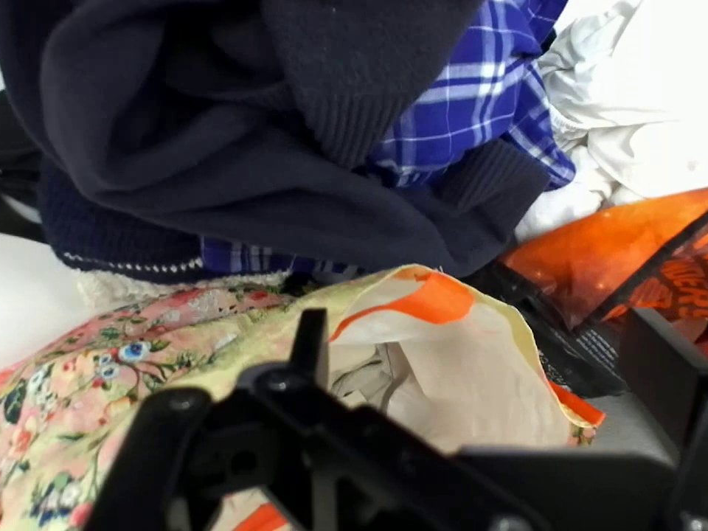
the spot at (657, 255) depth estimate - 45.3 cm
camera depth of the spot at (512, 462) - 9.2 cm
the spot at (603, 279)–the spot at (39, 241) distance - 49.3 cm
